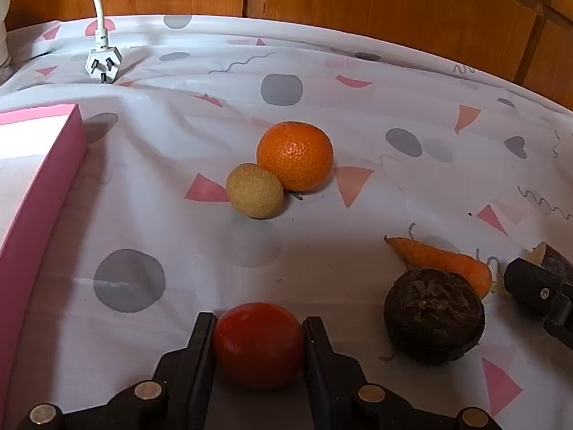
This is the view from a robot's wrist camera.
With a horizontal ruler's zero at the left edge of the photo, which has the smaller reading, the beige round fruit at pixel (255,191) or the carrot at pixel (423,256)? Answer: the beige round fruit
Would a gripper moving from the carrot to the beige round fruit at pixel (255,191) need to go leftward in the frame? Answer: yes
